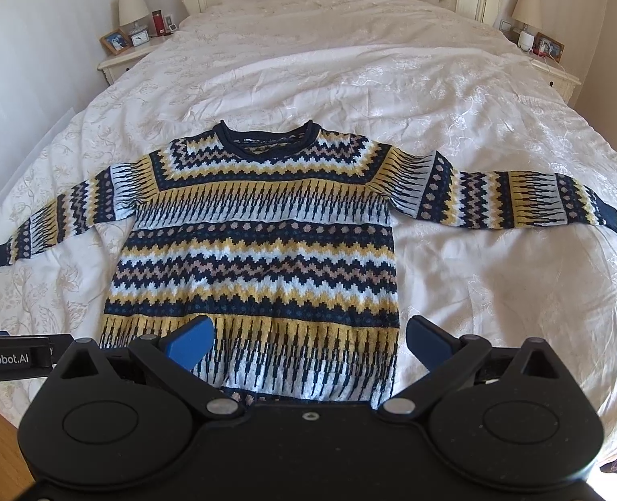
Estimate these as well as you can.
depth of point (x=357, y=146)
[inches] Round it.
~19in

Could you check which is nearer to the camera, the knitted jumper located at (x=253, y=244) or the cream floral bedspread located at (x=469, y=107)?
The knitted jumper

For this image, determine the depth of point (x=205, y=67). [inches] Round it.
~29in

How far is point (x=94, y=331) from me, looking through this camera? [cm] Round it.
~32cm

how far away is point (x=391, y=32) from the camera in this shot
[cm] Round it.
~87cm

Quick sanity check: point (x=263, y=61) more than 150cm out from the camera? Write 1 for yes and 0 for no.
0

